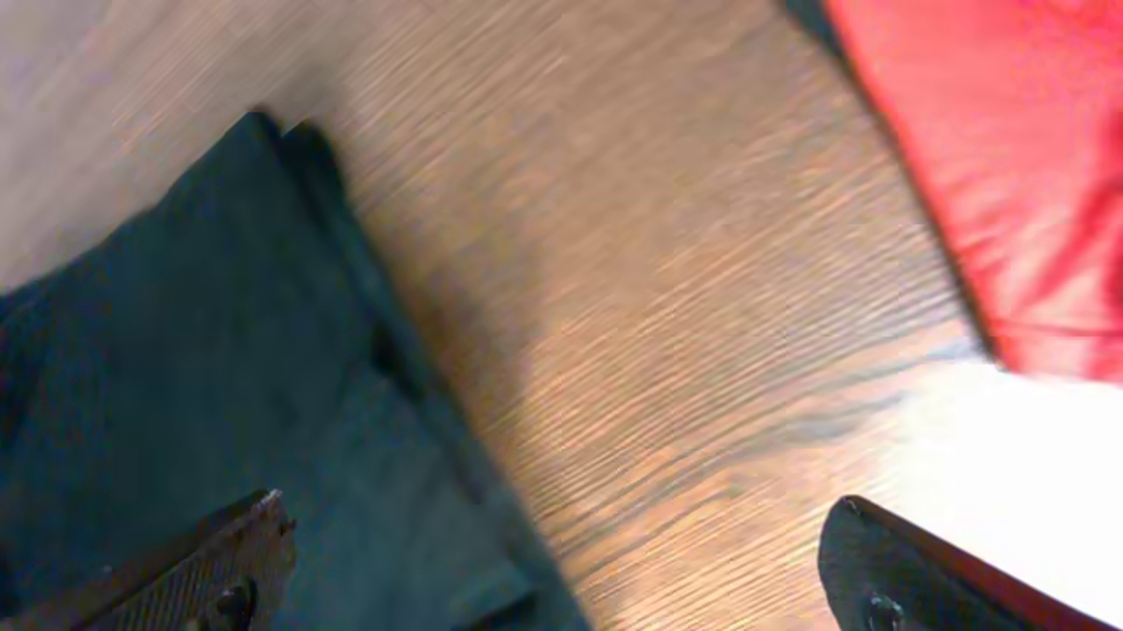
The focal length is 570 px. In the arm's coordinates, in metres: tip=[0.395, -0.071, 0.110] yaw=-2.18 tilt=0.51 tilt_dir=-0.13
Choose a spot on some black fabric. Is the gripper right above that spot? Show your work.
Black fabric: pixel (220, 375)
Where the gripper would land: (638, 412)
Offset right in the picture ≈ -0.190 m
Offset up in the picture ≈ 0.007 m
Picture right, in the arm's axes = (cos(yaw), sin(yaw)) = (cos(-2.18), sin(-2.18)) = (-0.572, -0.820)
Picture up, in the arm's axes = (-sin(yaw), cos(yaw)) = (0.820, -0.572)
Move = offset right * picture right + offset up * picture up = -0.190 * (-0.572, -0.820) + 0.007 * (0.820, -0.572) = (0.114, 0.152) m
New position = tip + move = (0.395, -0.071) + (0.114, 0.152) = (0.509, 0.081) m
Distance to move = sqrt(0.114^2 + 0.152^2) = 0.190 m
Lined up (within 0.02 m)? 0.190 >= 0.02, so no
